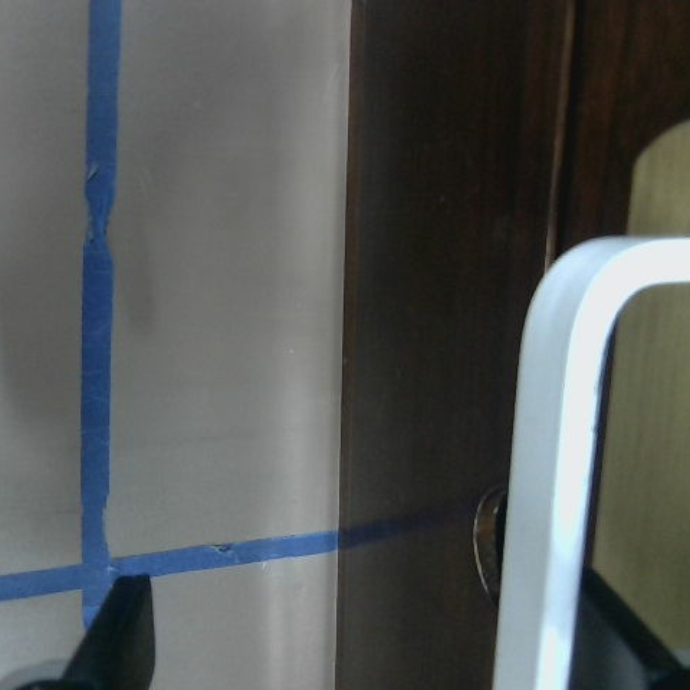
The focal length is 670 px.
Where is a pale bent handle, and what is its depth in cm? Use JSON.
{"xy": [577, 302], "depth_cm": 11.2}
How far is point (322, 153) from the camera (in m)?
0.258
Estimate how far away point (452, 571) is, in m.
0.208
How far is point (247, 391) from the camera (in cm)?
26.4
